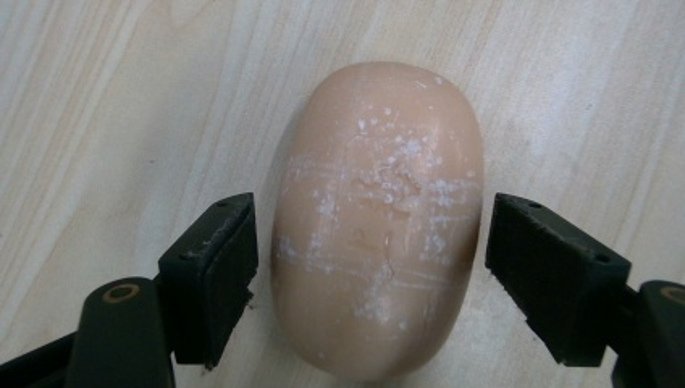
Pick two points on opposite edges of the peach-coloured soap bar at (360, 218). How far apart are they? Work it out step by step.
Real span ≈ 4.8 cm
Endpoints: (277, 206), (476, 237)
Apparent span = sqrt((476 - 277)^2 + (237 - 206)^2) = 201 px
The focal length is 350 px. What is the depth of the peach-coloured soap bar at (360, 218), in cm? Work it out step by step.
Distance from the camera = focal length * real span / apparent span = 350 * 4.8 / 201 = 8.4 cm
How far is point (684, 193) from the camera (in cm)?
11.8
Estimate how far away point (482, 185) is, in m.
0.09
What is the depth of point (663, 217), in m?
0.12
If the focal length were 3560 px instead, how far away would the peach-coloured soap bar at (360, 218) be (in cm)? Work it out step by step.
Distance from the camera = focal length * real span / apparent span = 3560 * 4.8 / 201 = 85.0 cm
